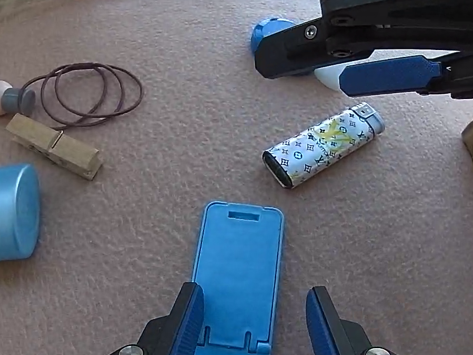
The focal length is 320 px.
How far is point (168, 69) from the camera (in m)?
0.18
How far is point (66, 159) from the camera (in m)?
0.13
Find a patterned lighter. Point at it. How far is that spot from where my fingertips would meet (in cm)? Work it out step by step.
Where the fingertips would meet: at (254, 292), depth ~ 13.1 cm
Patterned lighter: at (298, 158), depth ~ 15.7 cm
Forward = object depth - fingertip depth = 15.7 - 13.1 = 2.6 cm
Right of the fingertips ~ 2.2 cm
Down from the fingertips ~ -5.9 cm
Distance = sqrt(forward**2 + right**2 + down**2) = sqrt(2.6**2 + 2.2**2 + (-5.9)**2) = 6.8 cm
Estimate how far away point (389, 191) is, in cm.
17.5
